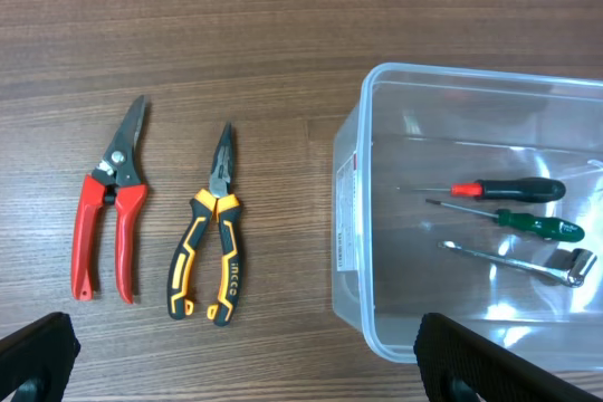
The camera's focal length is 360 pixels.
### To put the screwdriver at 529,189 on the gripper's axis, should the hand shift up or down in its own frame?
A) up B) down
B

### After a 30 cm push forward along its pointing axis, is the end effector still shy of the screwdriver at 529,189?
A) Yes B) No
B

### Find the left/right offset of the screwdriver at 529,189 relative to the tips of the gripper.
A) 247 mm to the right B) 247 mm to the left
A

